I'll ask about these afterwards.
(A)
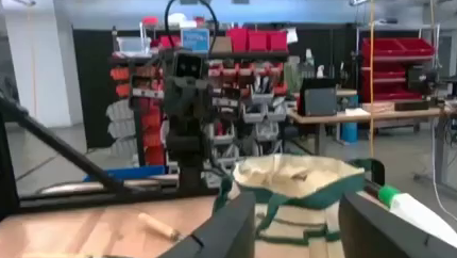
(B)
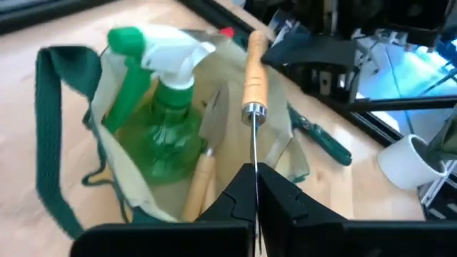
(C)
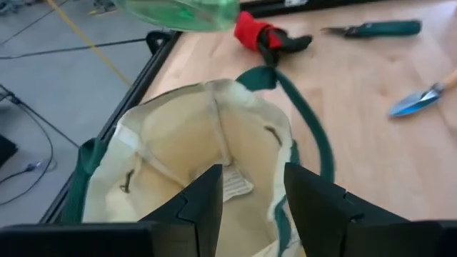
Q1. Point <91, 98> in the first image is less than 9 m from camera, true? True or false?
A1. True.

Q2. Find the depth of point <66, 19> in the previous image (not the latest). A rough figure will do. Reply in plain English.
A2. 0.3 m.

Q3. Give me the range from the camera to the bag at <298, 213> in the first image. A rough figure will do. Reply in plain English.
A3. It's roughly 0.3 m from the lens.

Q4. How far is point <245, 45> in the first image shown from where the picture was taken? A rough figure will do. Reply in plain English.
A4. Estimated at 2.4 m.

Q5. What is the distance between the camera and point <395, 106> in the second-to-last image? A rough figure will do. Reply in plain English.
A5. It's about 0.5 m away.

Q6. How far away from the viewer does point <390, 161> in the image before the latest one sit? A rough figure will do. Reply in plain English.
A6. About 0.5 m from the camera.

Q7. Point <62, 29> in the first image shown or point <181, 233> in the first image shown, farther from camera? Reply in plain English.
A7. Farther: point <62, 29> in the first image shown

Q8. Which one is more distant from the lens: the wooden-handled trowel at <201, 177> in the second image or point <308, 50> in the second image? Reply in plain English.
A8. Farther: the wooden-handled trowel at <201, 177> in the second image

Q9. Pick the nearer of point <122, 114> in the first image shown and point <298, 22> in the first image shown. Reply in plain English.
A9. Point <122, 114> in the first image shown, it seems.

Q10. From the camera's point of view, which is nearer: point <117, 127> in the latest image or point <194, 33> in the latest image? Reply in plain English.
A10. I'd say point <117, 127> in the latest image.

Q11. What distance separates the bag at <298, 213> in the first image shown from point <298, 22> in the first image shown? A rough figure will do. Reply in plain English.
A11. Roughly 5.0 m.

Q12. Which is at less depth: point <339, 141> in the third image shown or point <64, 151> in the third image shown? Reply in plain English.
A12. That would be point <339, 141> in the third image shown.

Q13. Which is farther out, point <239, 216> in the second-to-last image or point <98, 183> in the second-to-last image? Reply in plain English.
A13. Point <98, 183> in the second-to-last image is the farther one.

